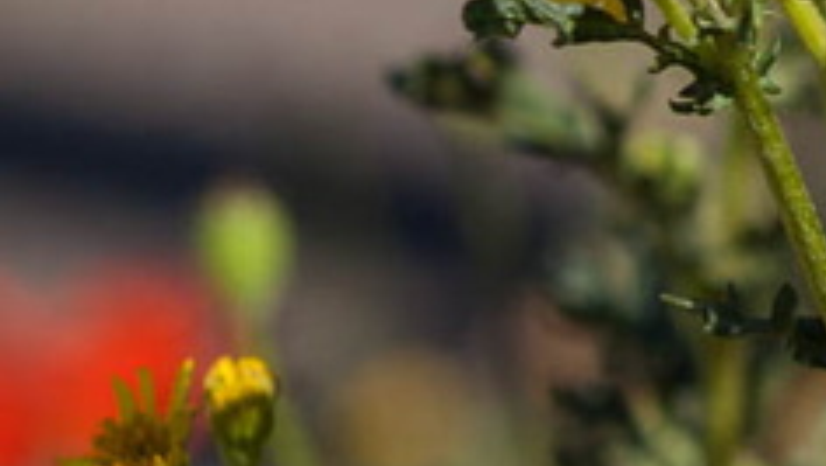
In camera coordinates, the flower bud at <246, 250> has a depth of 14 in.
